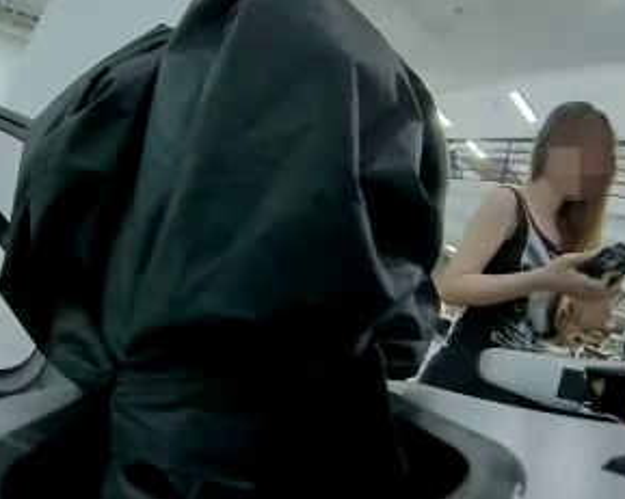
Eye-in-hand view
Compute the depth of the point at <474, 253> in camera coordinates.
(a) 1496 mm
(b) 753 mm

b

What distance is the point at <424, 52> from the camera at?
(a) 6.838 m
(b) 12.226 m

a

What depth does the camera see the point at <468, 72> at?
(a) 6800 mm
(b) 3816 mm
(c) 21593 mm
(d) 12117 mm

a

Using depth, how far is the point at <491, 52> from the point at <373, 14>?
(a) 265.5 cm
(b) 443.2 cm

a

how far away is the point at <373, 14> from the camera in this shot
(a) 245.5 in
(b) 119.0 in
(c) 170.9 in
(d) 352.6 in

a

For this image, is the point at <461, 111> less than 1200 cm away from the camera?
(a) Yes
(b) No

a

